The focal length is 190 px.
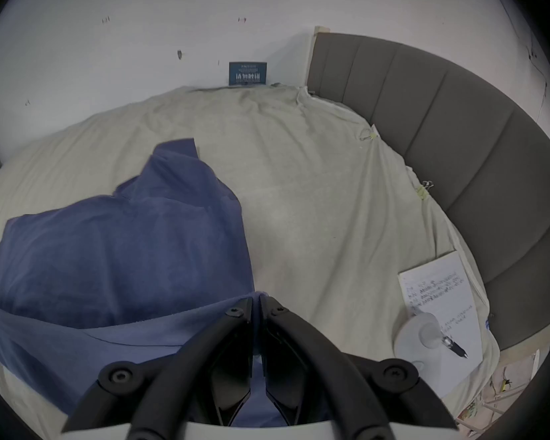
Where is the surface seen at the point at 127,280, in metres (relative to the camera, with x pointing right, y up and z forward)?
(-0.163, -0.069, 0.160)

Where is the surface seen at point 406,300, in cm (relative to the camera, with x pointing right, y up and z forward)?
(17.5, -10.5, 19.8)

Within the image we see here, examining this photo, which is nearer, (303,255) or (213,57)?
(303,255)

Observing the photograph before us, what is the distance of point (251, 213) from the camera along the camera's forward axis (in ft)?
0.813

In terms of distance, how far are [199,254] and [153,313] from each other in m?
0.082

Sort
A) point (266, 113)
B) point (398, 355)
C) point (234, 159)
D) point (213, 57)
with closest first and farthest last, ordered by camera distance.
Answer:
point (398, 355), point (234, 159), point (266, 113), point (213, 57)

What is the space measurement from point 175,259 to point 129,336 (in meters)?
0.094

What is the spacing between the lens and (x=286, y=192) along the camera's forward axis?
0.277m

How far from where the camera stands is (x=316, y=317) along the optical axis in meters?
0.180

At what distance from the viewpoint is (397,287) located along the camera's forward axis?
207 millimetres

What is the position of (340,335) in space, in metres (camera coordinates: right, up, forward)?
(0.071, -0.122, 0.171)

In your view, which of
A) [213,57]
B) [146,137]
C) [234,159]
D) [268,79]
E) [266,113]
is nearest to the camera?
[234,159]

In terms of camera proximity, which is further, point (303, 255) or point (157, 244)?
point (303, 255)

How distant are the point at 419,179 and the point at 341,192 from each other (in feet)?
0.703

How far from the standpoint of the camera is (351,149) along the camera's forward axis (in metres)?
0.374

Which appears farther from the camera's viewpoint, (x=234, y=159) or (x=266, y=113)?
(x=266, y=113)

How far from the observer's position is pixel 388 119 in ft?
1.234

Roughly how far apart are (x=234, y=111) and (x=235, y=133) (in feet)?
0.458

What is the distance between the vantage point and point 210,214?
22.1 cm

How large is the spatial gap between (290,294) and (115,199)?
0.902ft

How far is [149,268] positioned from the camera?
0.172 metres

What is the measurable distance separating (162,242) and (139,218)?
0.055 meters

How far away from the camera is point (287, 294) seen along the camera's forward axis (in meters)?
0.194
